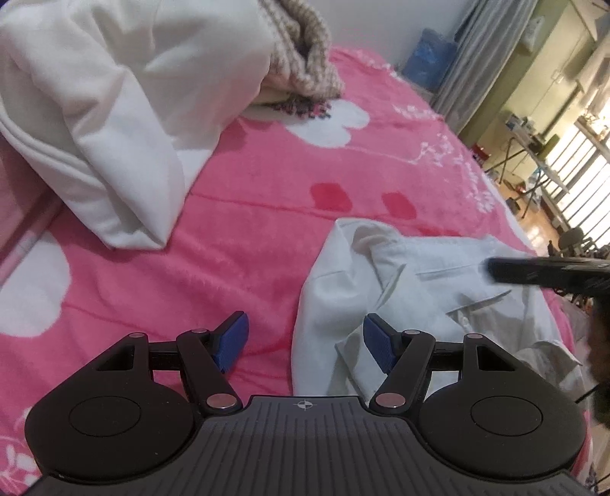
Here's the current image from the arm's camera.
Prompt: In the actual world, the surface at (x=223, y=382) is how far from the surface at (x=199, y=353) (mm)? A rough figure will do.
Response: 17 mm.

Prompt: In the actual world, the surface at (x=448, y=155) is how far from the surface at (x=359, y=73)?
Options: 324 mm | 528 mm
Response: 324 mm

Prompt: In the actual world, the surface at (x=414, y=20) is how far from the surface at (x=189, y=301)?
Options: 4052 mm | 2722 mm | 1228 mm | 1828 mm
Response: 1828 mm

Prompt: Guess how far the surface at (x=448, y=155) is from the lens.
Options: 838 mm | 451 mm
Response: 451 mm

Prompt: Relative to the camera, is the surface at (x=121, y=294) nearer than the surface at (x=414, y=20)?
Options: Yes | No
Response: Yes

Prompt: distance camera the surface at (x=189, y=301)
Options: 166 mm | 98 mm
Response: 166 mm

